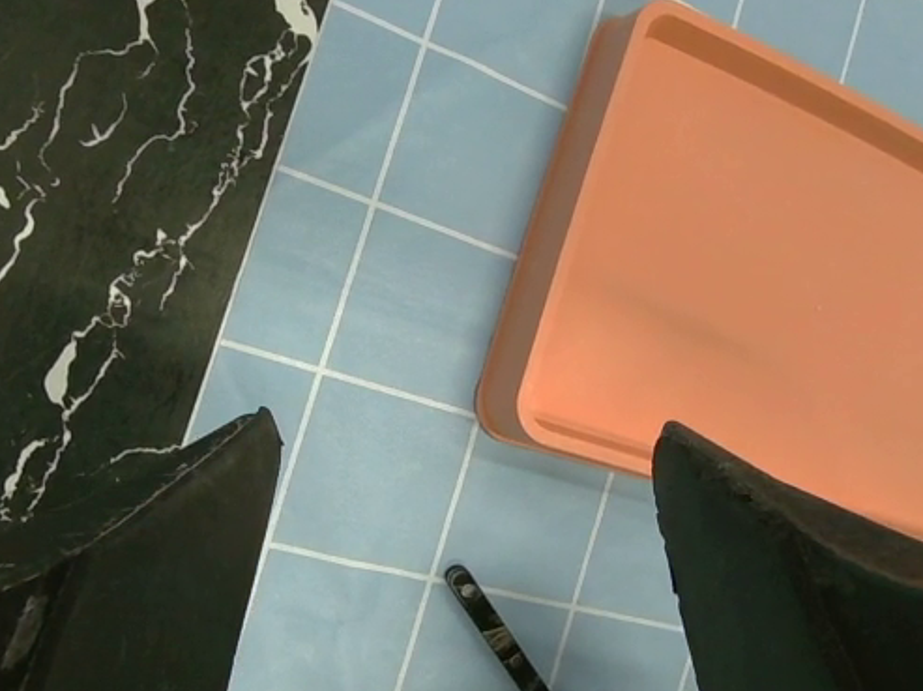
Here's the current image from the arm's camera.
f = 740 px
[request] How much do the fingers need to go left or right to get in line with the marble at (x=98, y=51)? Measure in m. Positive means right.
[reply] -0.155
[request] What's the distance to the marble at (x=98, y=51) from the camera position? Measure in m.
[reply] 0.304
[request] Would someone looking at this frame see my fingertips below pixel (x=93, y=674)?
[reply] no
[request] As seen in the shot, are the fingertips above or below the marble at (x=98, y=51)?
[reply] below
